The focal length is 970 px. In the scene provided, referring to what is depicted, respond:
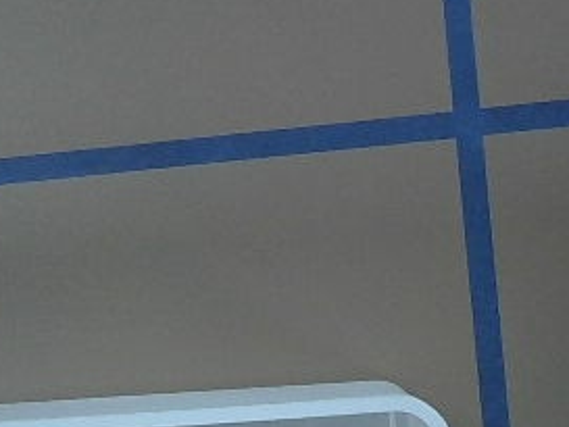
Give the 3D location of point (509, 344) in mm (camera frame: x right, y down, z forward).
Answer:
(82, 48, 347)

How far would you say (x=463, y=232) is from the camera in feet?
1.149

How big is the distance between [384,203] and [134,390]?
0.381ft

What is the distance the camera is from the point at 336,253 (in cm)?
35.5

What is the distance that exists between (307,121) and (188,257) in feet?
0.218

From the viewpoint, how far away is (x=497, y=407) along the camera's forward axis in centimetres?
34.5

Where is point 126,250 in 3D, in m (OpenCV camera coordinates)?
(-0.059, 0.014, 0.364)

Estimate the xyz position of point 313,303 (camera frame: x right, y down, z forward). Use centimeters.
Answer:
(1.1, 3.3, 35.5)

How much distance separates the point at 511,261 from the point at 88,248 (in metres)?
0.156

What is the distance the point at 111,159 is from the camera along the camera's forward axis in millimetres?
366

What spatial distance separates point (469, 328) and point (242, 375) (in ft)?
0.280

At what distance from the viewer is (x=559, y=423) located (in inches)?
13.51

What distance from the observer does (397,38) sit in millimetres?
356

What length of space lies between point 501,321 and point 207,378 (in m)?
0.110

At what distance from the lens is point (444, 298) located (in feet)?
1.147

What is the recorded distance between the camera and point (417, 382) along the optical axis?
0.349m

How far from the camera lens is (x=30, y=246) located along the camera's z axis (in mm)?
368

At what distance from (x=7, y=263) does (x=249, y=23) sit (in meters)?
0.127
